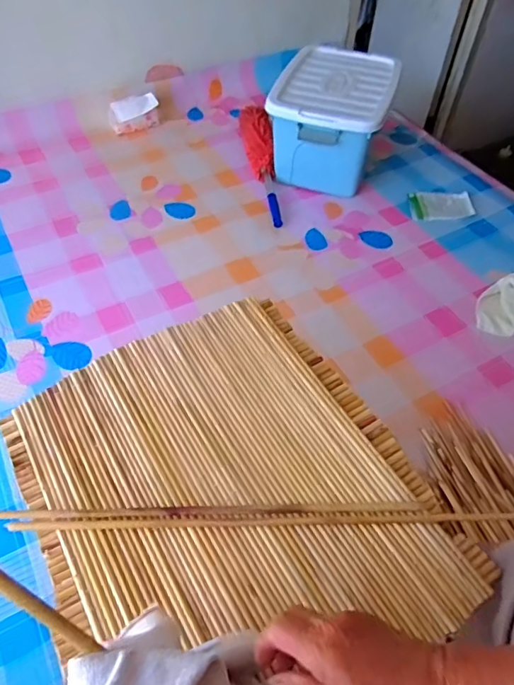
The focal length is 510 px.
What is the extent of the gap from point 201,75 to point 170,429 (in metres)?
1.373

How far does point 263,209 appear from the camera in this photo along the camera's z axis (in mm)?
1310

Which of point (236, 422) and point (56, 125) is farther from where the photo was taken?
point (56, 125)

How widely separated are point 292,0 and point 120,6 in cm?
52.9

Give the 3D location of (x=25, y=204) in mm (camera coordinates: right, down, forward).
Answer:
(-589, -350, 1288)

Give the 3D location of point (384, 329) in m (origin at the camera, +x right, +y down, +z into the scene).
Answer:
(0.284, -0.029, 1.132)

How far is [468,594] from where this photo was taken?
53.7cm

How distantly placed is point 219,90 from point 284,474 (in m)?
1.476

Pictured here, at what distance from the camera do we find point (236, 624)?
51.2cm

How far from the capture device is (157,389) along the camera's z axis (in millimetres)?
676

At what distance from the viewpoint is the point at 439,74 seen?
6.936 ft

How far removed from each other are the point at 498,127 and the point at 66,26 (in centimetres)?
171.3

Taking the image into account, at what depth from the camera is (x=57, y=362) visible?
40.07 inches

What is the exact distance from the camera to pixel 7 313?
1.078 m

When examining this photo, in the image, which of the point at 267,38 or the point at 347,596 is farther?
the point at 267,38

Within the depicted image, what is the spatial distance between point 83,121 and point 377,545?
1.574 metres

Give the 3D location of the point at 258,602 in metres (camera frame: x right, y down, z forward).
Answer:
(0.002, 0.271, 0.528)

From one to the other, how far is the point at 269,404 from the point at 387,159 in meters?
1.092

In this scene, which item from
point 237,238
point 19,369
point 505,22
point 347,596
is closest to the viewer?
point 347,596

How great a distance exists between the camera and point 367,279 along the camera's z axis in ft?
3.885

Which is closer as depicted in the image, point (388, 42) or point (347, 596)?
point (347, 596)

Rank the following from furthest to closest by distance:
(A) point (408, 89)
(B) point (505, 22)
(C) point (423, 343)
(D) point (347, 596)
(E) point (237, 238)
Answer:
1. (A) point (408, 89)
2. (B) point (505, 22)
3. (E) point (237, 238)
4. (C) point (423, 343)
5. (D) point (347, 596)

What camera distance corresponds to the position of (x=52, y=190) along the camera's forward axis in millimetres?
1325
